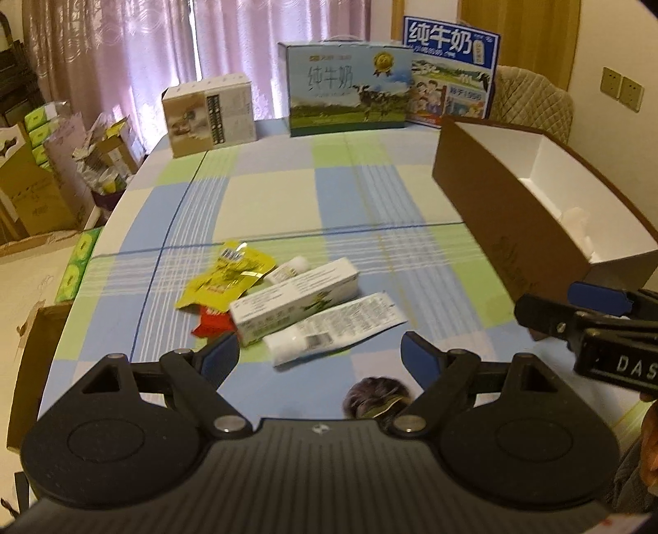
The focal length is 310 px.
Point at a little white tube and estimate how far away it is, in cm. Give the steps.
Position in the image: (288, 269)
Edge pixels: (265, 280), (307, 261)
Size in the image = √((307 − 265)² + (280 − 261)²) = 46 px
Physical size ≈ 4.9 cm
Distance = focal length × physical size / size in the image = 310 × 4.9 / 46 = 33.0 cm
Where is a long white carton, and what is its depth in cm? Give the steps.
Position in the image: (294, 301)
Edge pixels: (235, 326), (358, 271)
Size in the image = √((358 − 235)² + (326 − 271)²) = 135 px
Physical size ≈ 12.2 cm
Distance = focal length × physical size / size in the image = 310 × 12.2 / 135 = 28.0 cm
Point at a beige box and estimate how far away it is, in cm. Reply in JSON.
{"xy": [208, 113], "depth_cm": 51.1}
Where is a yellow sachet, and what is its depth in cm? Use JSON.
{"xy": [224, 279], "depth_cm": 30.7}
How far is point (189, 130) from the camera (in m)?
0.522
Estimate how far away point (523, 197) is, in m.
0.264
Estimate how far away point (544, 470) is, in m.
0.036
